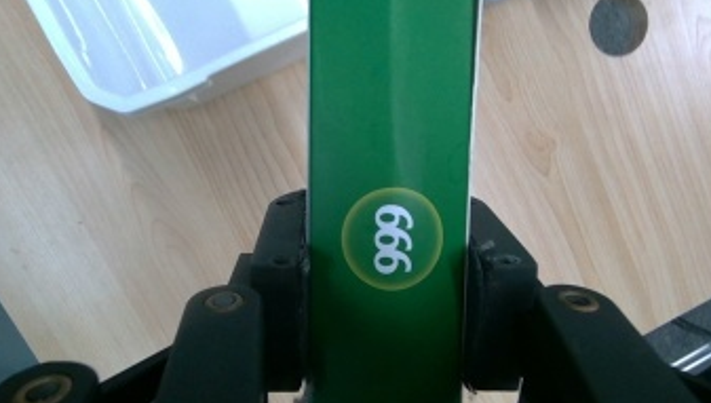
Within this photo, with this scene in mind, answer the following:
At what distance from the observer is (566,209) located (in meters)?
0.378

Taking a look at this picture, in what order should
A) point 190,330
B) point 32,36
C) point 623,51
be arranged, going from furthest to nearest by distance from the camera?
point 623,51, point 32,36, point 190,330

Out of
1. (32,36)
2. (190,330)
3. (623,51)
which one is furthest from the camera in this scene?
(623,51)

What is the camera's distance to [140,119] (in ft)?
1.050

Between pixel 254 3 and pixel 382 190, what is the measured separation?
289 mm

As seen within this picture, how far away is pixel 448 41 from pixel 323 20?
0.022 meters

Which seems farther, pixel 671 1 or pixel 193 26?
pixel 671 1

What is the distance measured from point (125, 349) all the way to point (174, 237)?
0.307 ft

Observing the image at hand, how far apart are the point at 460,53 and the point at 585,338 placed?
4.9 cm

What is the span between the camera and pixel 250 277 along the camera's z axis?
0.078 m

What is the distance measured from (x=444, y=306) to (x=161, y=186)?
29.3cm

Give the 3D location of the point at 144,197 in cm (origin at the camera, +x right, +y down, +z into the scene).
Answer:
(-15.3, -0.3, 32.7)

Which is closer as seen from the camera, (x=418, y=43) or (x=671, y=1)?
(x=418, y=43)

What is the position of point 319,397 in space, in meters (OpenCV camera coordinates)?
(-0.007, 0.036, 0.084)

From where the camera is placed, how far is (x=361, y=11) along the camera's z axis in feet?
0.258

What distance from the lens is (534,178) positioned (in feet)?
1.215

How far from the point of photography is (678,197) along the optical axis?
39.2 cm

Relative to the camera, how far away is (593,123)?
0.372 m

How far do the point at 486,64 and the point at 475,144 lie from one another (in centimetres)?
6.1

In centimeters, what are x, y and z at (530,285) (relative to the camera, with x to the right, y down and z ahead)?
(2.9, 1.4, 7.7)

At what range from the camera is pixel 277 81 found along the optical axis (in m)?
0.332

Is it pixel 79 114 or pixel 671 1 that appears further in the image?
pixel 671 1

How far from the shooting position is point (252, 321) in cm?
6.7
